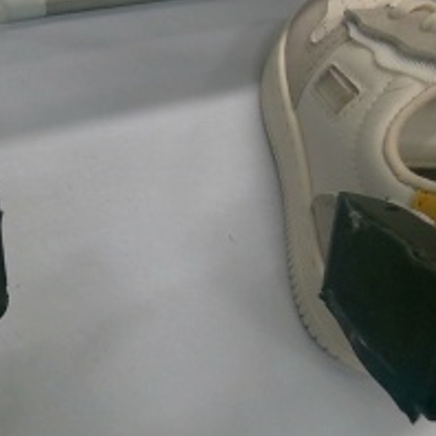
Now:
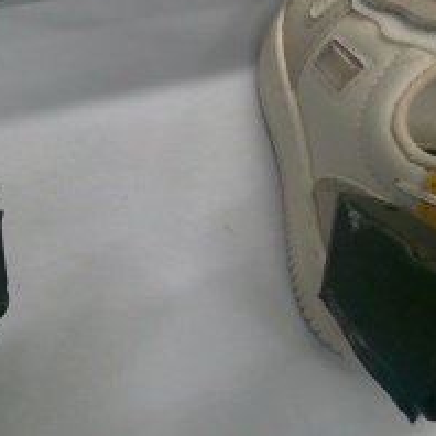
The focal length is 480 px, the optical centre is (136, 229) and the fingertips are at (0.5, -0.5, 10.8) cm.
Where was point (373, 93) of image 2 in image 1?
[367, 117]
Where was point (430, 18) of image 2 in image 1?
[420, 49]
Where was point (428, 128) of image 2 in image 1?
[418, 149]
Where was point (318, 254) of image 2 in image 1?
[316, 265]
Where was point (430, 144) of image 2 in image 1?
[421, 163]
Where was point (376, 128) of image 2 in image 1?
[369, 149]
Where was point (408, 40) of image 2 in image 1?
[399, 69]
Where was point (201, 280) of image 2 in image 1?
[206, 287]
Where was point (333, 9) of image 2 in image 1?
[332, 36]
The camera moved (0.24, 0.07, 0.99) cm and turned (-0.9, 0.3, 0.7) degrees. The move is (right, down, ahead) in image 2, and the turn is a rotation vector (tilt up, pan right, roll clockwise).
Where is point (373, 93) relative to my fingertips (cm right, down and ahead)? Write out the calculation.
In image 1: (367, 117)
Lens distortion: small
Without the rotation = (367, 117) rotated by (0.9, -0.3, -0.7) degrees = (363, 107)
Parallax in y = 107 - 93 = 14 px
Pixels from centre = 107 - 229 = -122 px
Depth = (focal length * move down - pixels from centre * move ahead) / parallax = (480 * 0.07 - (-122) * 0.99) / 14 = (33.6 - (-120.78)) / 14 = 154.38 / 14 = 11.0 cm
Right of the camera = (x - centre x) * depth / focal length = (373 - 136) * 11.0 / 480 = 5.4 cm
Down from the camera = (y - centre y) * depth / focal length = (93 - 229) * 11.0 / 480 = -3.1 cm
Offset = (right, down, depth) - fingertips = (5.4, -3.1, 11.0) - (0.5, -0.5, 10.8) = (4.9, -2.6, 0.2) cm
Would closing now pinch that exact spot? no
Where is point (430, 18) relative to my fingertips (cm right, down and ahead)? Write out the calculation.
In image 1: (420, 49)
Lens distortion: small
Without the rotation = (420, 49) rotated by (0.9, -0.3, -0.7) degrees = (416, 37)
Parallax in y = 37 - 18 = 19 px
Pixels from centre = 37 - 229 = -192 px
Depth = (focal length * move down - pixels from centre * move ahead) / parallax = (480 * 0.07 - (-192) * 0.99) / 19 = (33.6 - (-190.08)) / 19 = 223.68 / 19 = 11.8 cm
Right of the camera = (x - centre x) * depth / focal length = (430 - 136) * 11.8 / 480 = 7.2 cm
Down from the camera = (y - centre y) * depth / focal length = (18 - 229) * 11.8 / 480 = -5.2 cm
Offset = (right, down, depth) - fingertips = (7.2, -5.2, 11.8) - (0.5, -0.5, 10.8) = (6.7, -4.7, 1.0) cm
Would closing now pinch that exact spot? no
